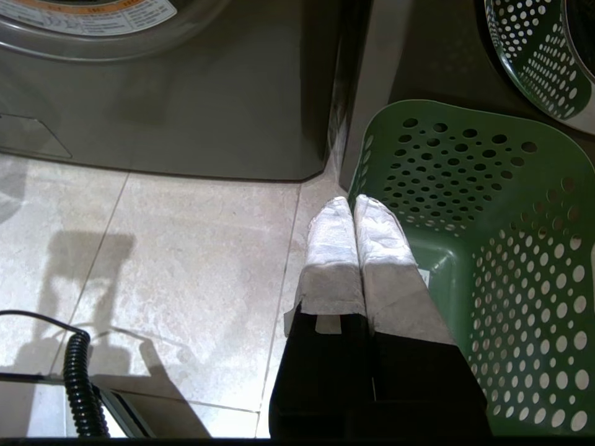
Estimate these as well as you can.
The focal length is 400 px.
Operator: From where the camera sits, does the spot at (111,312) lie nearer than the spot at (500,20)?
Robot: No
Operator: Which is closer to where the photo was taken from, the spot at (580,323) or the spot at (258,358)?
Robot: spot at (580,323)
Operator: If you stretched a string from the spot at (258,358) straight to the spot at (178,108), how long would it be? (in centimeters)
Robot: 40.8
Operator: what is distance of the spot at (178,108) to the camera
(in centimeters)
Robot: 60.3
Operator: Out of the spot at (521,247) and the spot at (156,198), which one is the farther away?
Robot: spot at (156,198)
